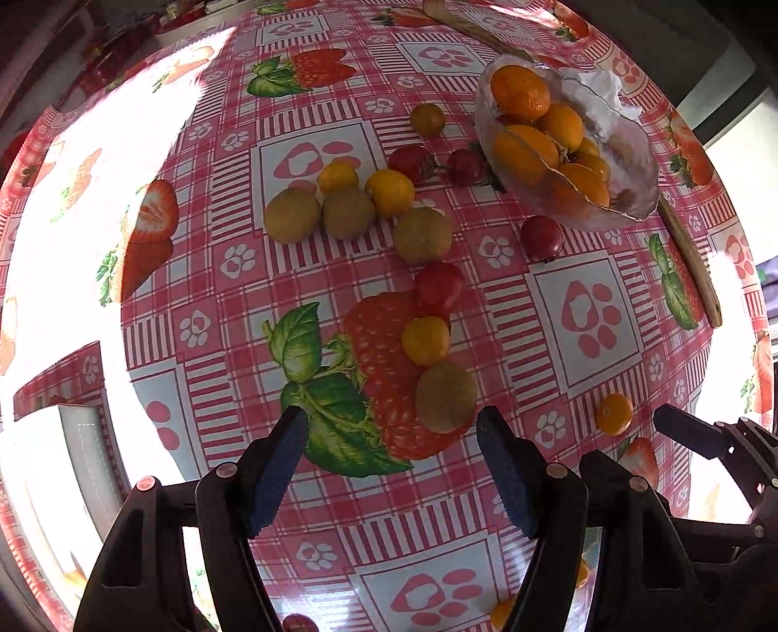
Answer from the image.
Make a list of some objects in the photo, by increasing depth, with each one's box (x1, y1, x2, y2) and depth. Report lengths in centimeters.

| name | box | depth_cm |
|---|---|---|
| orange tangerine | [494, 125, 560, 186] | 10.3 |
| brown kiwi fruit | [264, 189, 321, 245] | 11.7 |
| orange tangerine | [595, 393, 633, 436] | 11.9 |
| orange tangerine | [558, 163, 610, 208] | 11.9 |
| red tomato | [414, 262, 465, 321] | 12.1 |
| brown kiwi fruit | [322, 187, 376, 240] | 12.2 |
| red tomato | [519, 215, 564, 262] | 12.9 |
| orange tangerine | [536, 103, 584, 152] | 13.2 |
| orange tangerine | [576, 153, 611, 182] | 14.2 |

